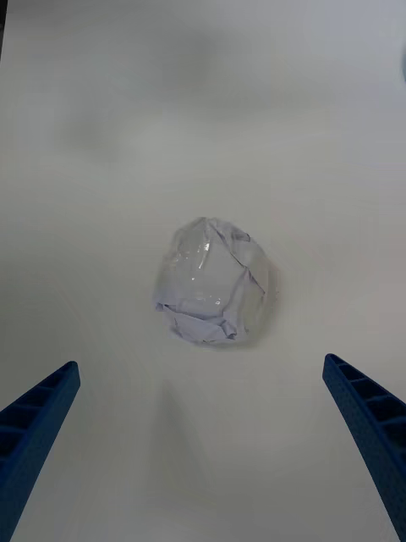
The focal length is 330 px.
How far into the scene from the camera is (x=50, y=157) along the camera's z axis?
301 mm

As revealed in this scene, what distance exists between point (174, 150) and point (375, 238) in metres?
0.182

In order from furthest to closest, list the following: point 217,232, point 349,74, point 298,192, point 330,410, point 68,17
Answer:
point 68,17
point 349,74
point 298,192
point 330,410
point 217,232

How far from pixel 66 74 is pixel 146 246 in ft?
0.702

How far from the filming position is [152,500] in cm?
21.0

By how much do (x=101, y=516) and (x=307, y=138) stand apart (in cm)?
32.5

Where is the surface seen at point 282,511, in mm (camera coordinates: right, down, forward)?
(52, 148, 204)

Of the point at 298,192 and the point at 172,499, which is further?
the point at 298,192

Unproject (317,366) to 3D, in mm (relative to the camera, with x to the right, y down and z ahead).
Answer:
(82, 64, 230)

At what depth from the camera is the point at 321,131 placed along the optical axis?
0.291 metres

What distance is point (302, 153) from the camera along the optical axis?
0.285 m

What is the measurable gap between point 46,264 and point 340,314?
0.230 metres

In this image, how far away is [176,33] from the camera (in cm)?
34.2

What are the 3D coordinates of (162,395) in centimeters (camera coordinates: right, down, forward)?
(-2.5, 8.5, 23.0)

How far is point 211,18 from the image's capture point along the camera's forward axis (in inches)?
13.61

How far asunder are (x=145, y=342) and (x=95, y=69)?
0.280 m

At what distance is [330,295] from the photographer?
24.5cm

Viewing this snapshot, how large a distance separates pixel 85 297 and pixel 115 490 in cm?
13.4

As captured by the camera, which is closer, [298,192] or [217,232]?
[217,232]

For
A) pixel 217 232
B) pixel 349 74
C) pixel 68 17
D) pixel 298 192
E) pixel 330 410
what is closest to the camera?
pixel 217 232

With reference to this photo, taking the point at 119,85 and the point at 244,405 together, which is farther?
the point at 119,85

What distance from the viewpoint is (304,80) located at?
12.25 inches

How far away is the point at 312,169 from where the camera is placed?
280 millimetres
